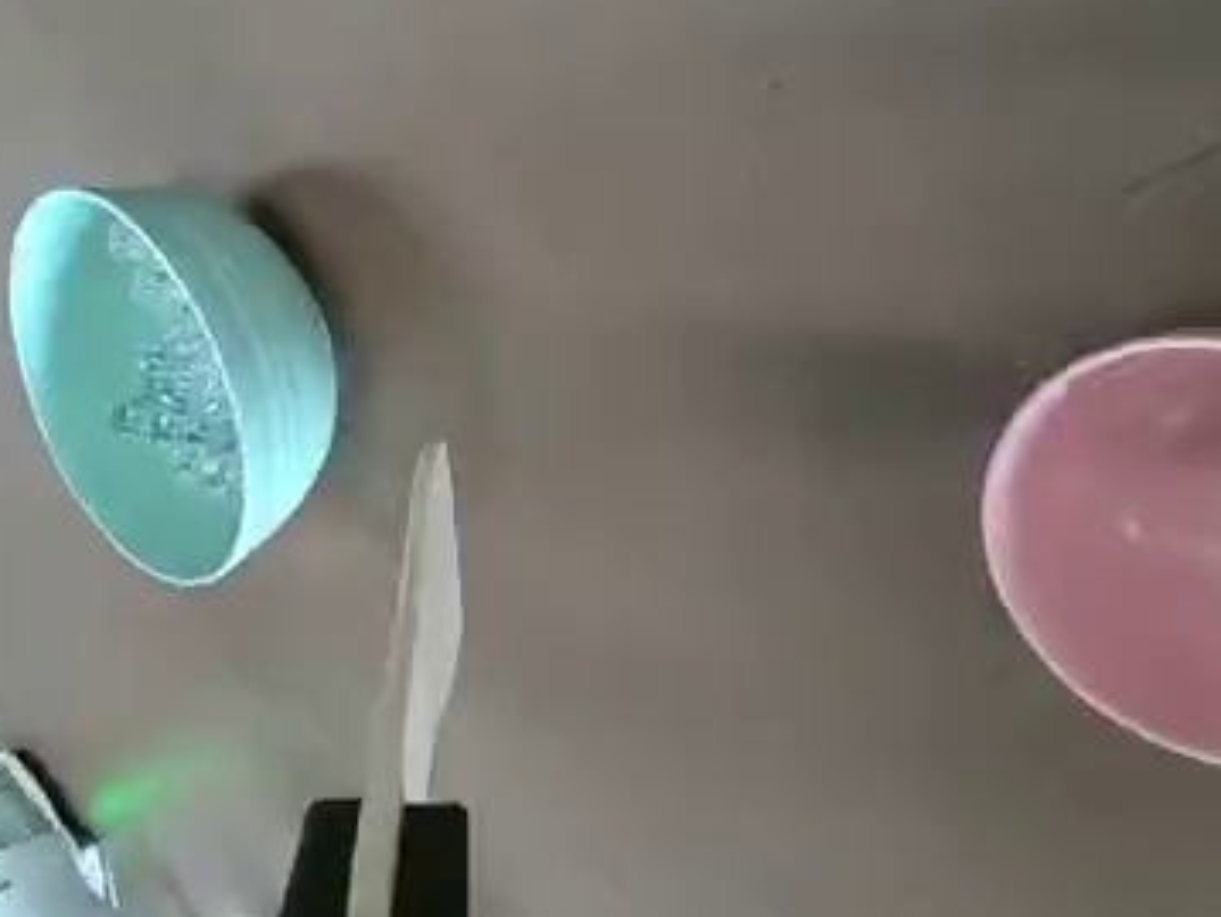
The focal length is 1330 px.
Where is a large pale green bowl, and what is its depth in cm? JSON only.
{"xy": [83, 335], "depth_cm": 69.8}
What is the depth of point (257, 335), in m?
0.569
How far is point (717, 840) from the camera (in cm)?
58.5
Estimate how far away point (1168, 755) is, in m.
0.421
